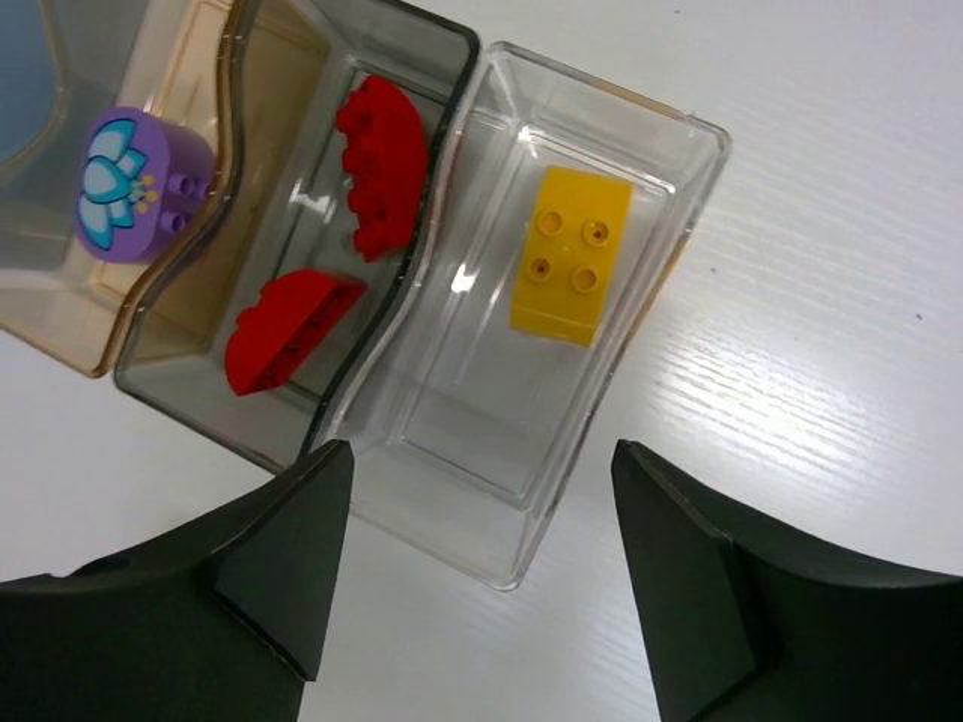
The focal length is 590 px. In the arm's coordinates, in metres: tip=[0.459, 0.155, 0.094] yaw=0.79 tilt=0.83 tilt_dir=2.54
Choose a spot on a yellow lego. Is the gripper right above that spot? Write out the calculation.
Yellow lego: pixel (569, 254)
Spot straight below the gripper: (530, 407)
Gap right in the picture ≈ 0.019 m
Gap up in the picture ≈ 0.058 m
Picture right, in the arm's axes = (cos(yaw), sin(yaw)) = (cos(0.79), sin(0.79)) = (0.704, 0.710)
Picture up, in the arm's axes = (-sin(yaw), cos(yaw)) = (-0.710, 0.704)
Move = gap right * picture right + gap up * picture up = 0.019 * (0.704, 0.710) + 0.058 * (-0.710, 0.704) = (-0.028, 0.054) m
Target = tip + move = (0.459, 0.155) + (-0.028, 0.054) = (0.431, 0.209) m
Length of the move = sqrt((-0.028)^2 + 0.054^2) = 0.061 m
Lined up (within 0.02 m)? 0.061 >= 0.02, so no
